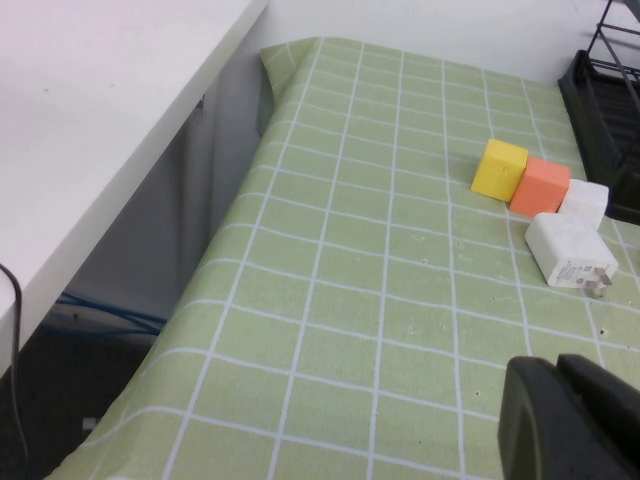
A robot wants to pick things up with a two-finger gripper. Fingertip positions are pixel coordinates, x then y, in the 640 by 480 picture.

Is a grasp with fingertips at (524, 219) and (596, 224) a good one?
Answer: No

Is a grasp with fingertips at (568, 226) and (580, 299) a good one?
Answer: Yes

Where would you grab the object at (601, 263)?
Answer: [[512, 263], [622, 269]]

